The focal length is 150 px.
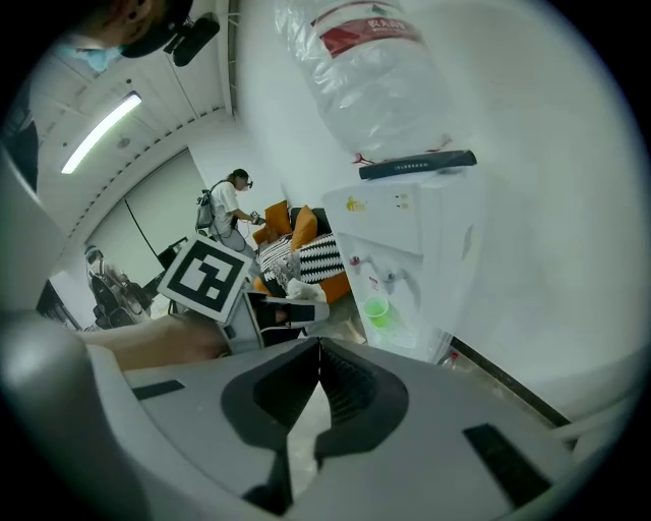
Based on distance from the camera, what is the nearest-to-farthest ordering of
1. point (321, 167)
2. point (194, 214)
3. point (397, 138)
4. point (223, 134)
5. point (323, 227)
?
1. point (397, 138)
2. point (321, 167)
3. point (323, 227)
4. point (223, 134)
5. point (194, 214)

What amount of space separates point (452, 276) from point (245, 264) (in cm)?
31.5

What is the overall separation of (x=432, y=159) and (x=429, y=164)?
0.011 metres

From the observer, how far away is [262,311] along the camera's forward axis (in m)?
0.149

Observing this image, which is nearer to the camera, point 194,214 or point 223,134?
point 223,134

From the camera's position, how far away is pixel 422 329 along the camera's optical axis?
278 millimetres

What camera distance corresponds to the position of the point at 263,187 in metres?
2.511

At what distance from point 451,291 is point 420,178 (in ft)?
0.772

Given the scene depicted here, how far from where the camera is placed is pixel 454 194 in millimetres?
145

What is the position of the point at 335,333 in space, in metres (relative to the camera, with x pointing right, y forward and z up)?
(0.088, 0.972, -0.465)

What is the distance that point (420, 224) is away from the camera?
0.172 metres

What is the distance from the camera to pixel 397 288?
34.4cm

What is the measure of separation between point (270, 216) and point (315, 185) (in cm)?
122.5

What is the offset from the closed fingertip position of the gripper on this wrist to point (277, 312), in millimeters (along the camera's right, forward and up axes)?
(-41, 52, 0)

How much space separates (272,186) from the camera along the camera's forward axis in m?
2.363

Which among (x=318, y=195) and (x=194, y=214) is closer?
(x=318, y=195)

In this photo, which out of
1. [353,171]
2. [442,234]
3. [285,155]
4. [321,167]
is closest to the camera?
[442,234]

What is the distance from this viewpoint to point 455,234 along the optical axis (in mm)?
177

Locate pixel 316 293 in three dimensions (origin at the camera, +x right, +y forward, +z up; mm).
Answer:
(-8, 223, -44)

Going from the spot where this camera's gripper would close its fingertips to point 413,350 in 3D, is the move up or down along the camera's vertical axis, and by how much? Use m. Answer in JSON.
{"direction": "down", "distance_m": 0.182}

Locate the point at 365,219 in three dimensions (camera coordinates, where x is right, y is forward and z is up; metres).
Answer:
(0.077, 0.262, 0.079)

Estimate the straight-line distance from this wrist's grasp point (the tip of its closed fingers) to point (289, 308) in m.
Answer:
0.063

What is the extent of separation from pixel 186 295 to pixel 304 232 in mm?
876

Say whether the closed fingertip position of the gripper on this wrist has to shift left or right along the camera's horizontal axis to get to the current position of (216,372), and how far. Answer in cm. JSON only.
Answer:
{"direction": "left", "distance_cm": 3.8}

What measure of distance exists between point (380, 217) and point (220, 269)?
0.224 meters

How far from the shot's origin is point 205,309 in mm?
105
